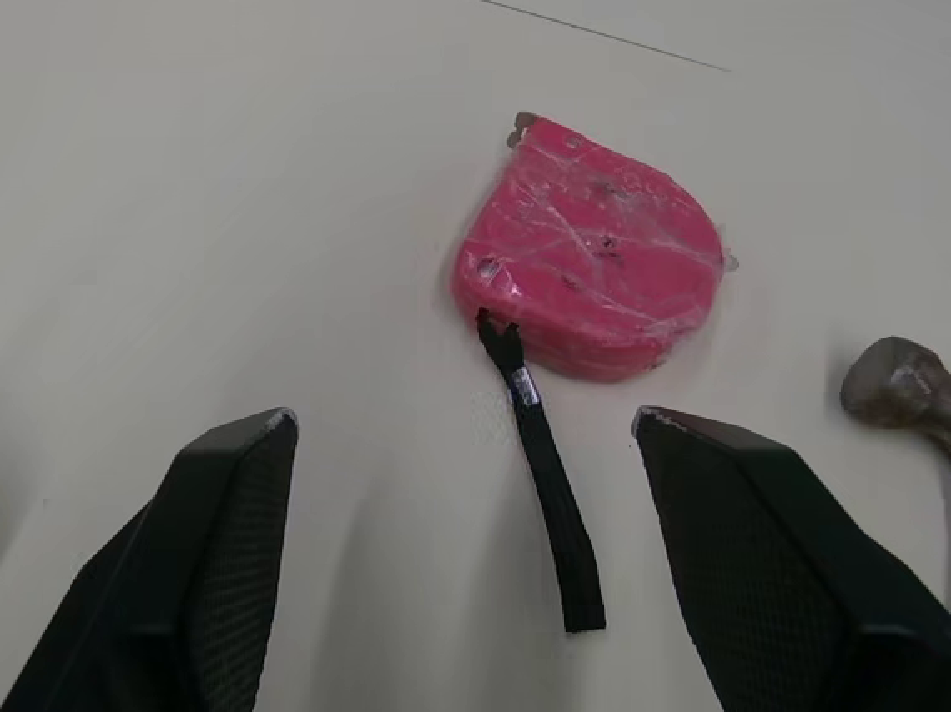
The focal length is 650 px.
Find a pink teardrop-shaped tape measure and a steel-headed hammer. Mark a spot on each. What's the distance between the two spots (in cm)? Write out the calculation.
Pink teardrop-shaped tape measure: at (594, 290), depth ≈ 14.5 cm
Steel-headed hammer: at (901, 382), depth ≈ 14.6 cm
Difference in the image plane ≈ 7.3 cm
Depth difference = 14.6 − 14.5 = 0.1 cm
Distance = √(difference in the image plane² + depth difference²) = √(7.3² + 0.1²) = 7.3 cm
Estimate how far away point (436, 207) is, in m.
0.177
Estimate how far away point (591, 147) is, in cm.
16.5
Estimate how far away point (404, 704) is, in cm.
11.5
